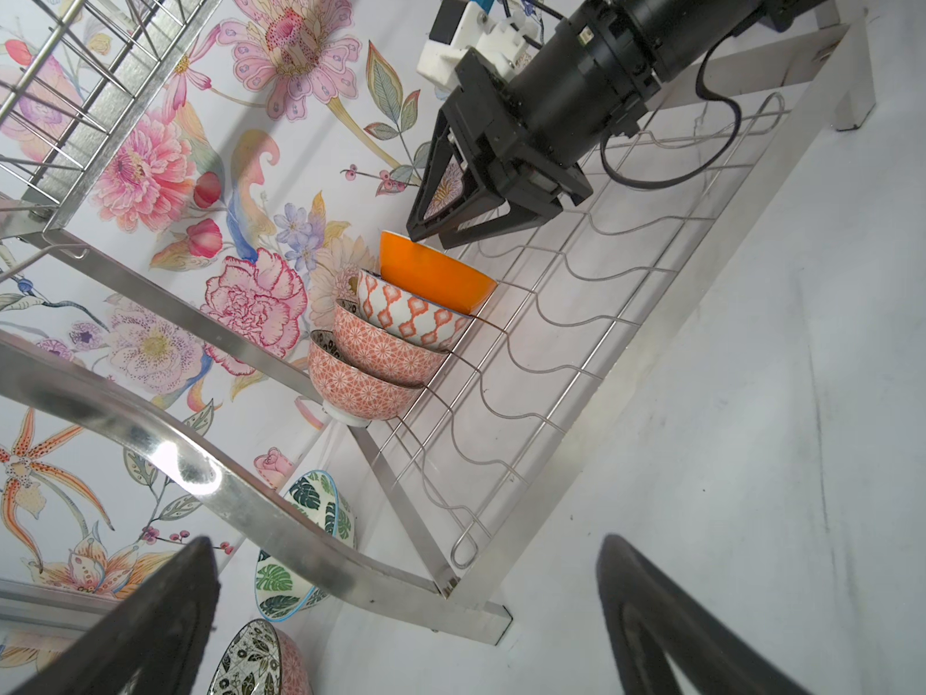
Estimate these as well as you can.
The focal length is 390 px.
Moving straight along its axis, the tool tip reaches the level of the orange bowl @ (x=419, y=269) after 9.4 inches.
